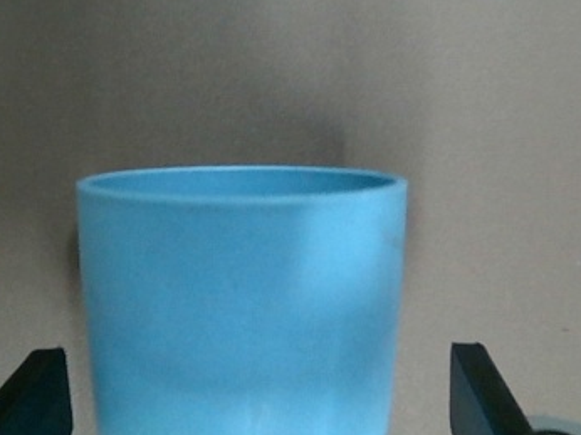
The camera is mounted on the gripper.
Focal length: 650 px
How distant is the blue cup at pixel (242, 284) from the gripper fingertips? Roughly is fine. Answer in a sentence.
From the end effector fingertips to the blue cup at pixel (242, 284) it is 4 centimeters.

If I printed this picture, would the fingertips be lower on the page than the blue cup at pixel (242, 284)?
Yes.

